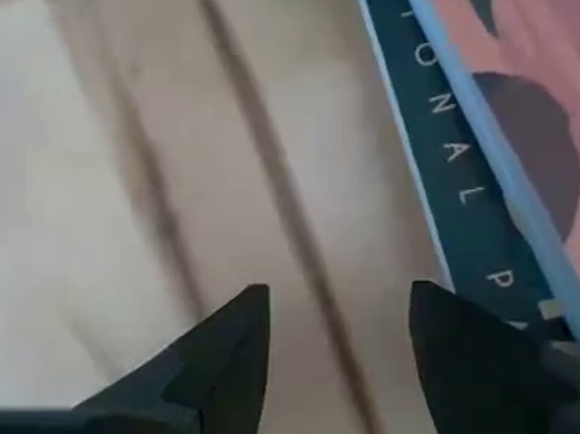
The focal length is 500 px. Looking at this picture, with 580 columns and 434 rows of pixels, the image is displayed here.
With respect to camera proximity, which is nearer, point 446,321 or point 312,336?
point 446,321

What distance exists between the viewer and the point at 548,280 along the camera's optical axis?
9.0 centimetres

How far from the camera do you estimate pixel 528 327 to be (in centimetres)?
9.2

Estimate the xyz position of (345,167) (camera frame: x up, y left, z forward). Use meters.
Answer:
(0.013, -0.014, 0.127)

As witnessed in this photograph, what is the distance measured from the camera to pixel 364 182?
126mm

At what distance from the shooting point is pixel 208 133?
5.21 inches

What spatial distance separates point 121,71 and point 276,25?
4.4 centimetres

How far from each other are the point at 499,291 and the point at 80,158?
10.9 cm

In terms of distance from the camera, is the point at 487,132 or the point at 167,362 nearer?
the point at 167,362

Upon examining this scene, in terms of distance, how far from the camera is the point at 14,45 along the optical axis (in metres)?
0.143

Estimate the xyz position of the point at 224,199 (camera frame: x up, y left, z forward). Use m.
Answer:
(0.005, 0.017, 0.129)

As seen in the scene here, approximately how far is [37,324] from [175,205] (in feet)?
0.156

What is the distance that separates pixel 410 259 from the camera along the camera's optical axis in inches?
4.80

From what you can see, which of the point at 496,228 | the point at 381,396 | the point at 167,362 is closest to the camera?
the point at 167,362

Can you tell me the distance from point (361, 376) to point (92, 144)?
0.093 meters

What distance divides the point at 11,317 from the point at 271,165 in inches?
3.11

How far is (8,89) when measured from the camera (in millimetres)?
141

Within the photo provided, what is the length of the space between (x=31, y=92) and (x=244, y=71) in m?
0.060

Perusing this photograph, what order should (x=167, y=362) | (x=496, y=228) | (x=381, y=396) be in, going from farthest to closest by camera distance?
(x=381, y=396) → (x=496, y=228) → (x=167, y=362)

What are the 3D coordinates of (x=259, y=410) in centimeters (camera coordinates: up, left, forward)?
(-3.5, 0.5, 8.9)

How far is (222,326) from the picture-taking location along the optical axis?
0.081 metres

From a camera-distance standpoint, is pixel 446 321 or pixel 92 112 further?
pixel 92 112

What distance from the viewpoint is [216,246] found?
128mm
